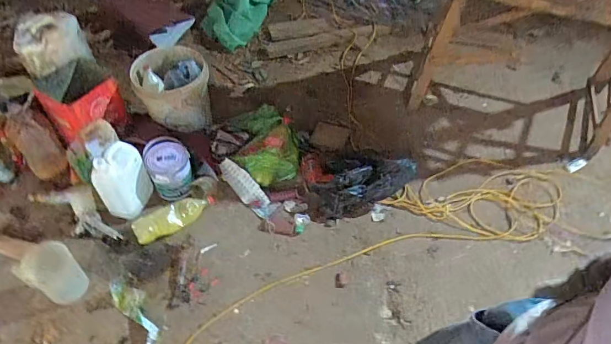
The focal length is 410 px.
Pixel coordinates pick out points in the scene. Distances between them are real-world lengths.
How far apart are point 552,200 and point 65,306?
190.0cm

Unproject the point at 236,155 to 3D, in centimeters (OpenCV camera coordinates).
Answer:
(-29.4, -7.0, 176.6)

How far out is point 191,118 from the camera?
183.8 centimetres

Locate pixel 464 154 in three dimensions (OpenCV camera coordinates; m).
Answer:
(0.728, -0.082, 1.895)

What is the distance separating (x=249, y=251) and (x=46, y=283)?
667 mm

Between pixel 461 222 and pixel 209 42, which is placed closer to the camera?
pixel 461 222

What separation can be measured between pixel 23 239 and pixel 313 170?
1.18m

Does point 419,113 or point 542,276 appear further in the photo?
point 419,113

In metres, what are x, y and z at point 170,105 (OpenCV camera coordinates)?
(-0.576, -0.284, 1.764)

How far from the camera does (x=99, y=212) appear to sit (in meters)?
1.69

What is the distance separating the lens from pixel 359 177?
1.65 metres

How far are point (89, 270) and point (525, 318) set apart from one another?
1468 mm

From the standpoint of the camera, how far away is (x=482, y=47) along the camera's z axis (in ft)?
6.94

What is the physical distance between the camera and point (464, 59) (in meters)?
2.08

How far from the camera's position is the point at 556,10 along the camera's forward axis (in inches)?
61.11

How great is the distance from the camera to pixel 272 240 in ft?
5.24

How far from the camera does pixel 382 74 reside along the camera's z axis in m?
2.31

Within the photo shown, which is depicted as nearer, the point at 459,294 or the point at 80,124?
the point at 459,294

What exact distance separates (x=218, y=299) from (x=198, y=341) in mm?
150

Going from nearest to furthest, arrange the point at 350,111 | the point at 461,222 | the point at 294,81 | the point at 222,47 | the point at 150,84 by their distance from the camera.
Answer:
the point at 461,222 < the point at 150,84 < the point at 350,111 < the point at 294,81 < the point at 222,47

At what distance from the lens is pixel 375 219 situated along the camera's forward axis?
65.52 inches

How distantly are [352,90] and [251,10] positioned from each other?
3.443 feet

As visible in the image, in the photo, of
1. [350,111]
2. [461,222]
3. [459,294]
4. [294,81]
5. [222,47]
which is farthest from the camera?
[222,47]
